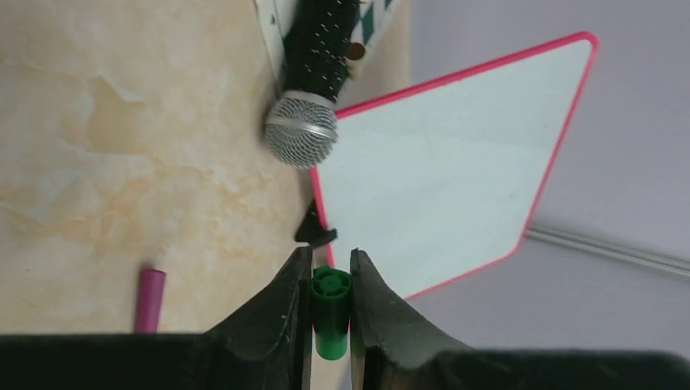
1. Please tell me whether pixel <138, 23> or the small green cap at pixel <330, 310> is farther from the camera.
pixel <138, 23>
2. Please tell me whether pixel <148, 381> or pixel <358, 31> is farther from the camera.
pixel <358, 31>
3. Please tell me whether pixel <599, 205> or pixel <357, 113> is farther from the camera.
pixel <599, 205>
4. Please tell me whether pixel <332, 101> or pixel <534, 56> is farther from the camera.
pixel <534, 56>
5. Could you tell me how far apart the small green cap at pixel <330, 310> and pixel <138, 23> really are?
approximately 14.8 cm
